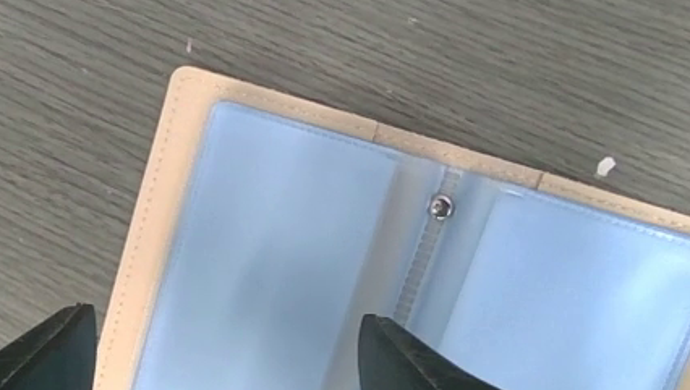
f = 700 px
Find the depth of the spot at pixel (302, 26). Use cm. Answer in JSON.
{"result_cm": 19.4}
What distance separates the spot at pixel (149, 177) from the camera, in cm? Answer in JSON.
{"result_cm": 19.6}
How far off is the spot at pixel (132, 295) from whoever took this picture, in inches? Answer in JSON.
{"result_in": 7.8}
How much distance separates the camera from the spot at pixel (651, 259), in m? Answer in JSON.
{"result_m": 0.183}
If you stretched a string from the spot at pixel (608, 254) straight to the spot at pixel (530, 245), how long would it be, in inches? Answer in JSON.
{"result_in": 0.7}
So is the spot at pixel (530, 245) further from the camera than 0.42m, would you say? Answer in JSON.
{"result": false}
